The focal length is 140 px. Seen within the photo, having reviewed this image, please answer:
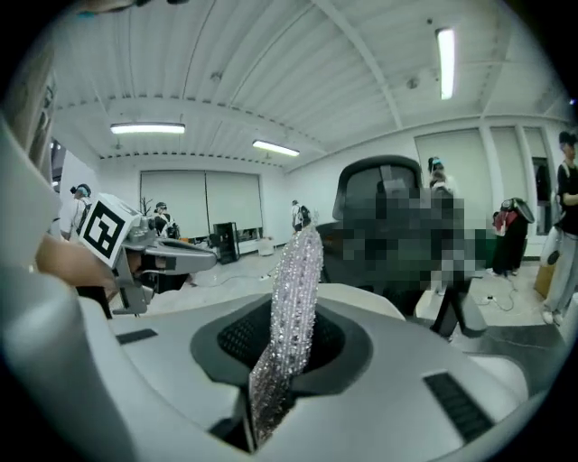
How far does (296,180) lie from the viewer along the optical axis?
4641 millimetres

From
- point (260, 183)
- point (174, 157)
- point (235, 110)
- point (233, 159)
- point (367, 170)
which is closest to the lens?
point (367, 170)

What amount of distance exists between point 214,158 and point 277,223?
9.383 ft

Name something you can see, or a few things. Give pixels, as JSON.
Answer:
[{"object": "scrubber", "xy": [293, 290]}]

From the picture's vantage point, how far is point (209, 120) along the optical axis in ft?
6.03

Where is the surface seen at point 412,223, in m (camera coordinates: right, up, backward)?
(0.338, 0.014, -0.293)

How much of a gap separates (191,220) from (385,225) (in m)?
4.07

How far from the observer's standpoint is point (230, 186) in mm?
3838

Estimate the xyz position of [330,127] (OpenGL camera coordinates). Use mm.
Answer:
(928, 2210, -2513)

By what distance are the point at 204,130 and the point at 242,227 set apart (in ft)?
9.32

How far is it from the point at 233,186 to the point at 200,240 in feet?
6.14

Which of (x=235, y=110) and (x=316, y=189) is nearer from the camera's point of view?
(x=235, y=110)

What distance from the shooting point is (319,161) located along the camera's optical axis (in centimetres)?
387.8

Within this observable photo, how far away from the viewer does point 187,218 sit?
3.15m

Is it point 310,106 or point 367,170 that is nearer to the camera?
point 367,170

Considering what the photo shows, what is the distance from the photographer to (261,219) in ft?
15.01

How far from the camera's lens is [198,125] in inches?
74.35

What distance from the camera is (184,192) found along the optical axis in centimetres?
305.1
